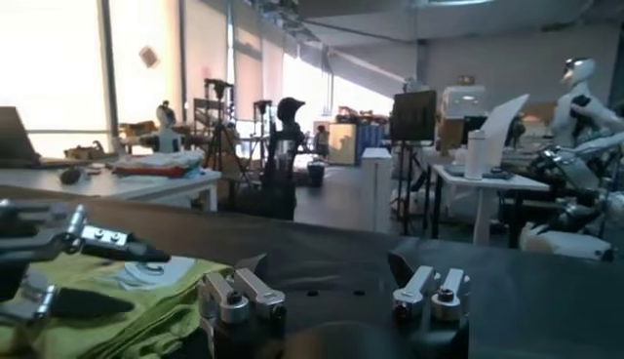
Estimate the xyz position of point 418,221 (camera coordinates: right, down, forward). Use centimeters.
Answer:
(114.4, 39.8, 352.1)

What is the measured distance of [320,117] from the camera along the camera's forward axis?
23.317ft

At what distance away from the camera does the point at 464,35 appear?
21.928 ft

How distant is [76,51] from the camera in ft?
11.72

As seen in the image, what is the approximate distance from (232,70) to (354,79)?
8.691 feet

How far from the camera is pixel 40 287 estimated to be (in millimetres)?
250

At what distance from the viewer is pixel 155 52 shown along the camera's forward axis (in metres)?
4.51

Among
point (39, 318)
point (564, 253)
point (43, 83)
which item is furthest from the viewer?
point (43, 83)

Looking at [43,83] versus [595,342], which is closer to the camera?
[595,342]

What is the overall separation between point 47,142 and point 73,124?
1.154ft

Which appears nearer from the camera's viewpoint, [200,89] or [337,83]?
[200,89]

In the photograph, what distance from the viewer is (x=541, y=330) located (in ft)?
1.13

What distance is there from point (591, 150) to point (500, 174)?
4.294 feet

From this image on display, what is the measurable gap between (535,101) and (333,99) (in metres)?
4.18

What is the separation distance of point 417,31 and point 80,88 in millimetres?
6151

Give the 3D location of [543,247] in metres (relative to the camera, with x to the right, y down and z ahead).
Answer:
(1.694, 0.456, 2.354)

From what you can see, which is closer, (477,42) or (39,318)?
(39,318)

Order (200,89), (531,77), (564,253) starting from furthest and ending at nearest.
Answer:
(531,77)
(200,89)
(564,253)

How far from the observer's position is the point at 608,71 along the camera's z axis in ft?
20.46

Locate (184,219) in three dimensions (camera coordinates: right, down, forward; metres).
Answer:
(-0.280, 0.074, 0.693)

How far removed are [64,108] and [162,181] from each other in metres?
3.37

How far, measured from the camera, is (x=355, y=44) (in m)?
6.97

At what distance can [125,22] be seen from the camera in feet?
13.29
